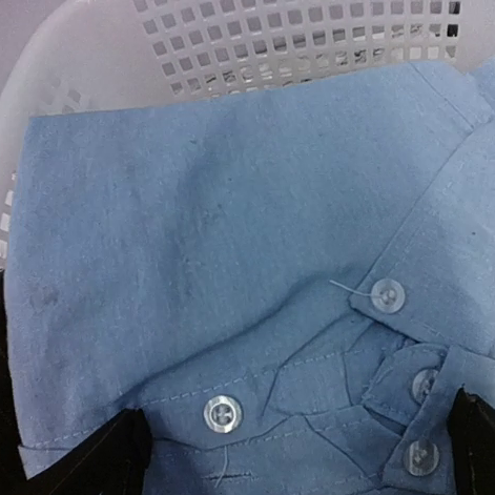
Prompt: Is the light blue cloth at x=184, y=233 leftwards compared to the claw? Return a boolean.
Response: true

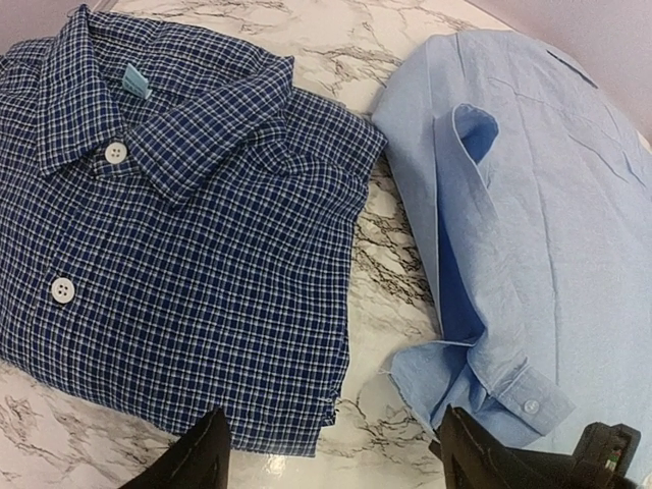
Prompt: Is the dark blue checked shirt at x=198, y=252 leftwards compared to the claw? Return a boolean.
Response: true

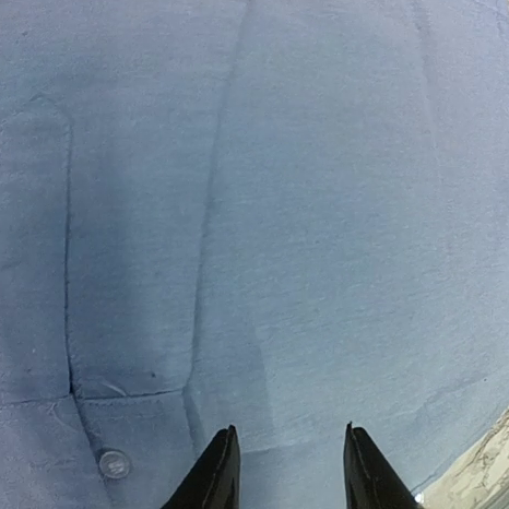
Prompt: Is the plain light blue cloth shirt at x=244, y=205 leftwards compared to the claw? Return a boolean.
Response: true

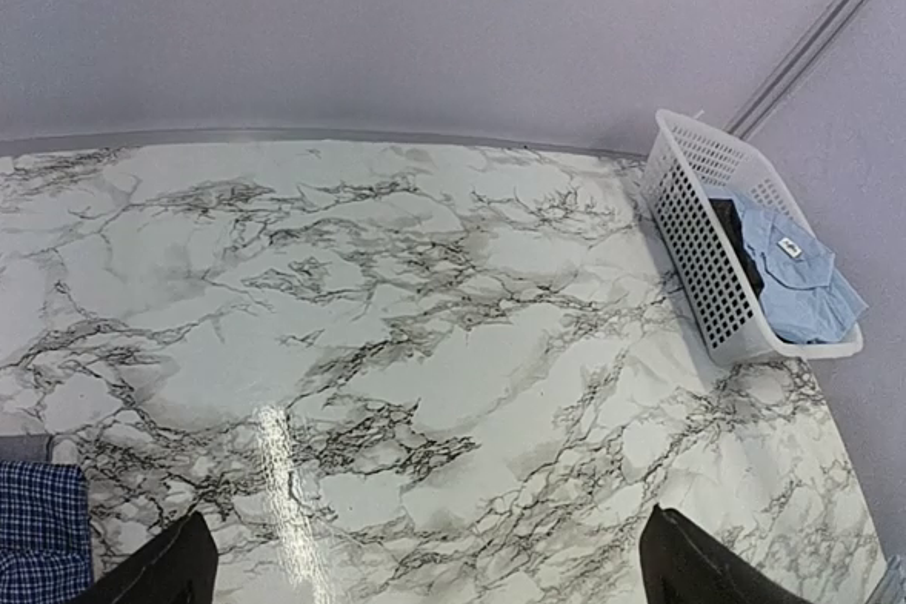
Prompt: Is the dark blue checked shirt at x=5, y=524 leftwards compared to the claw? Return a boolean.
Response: true

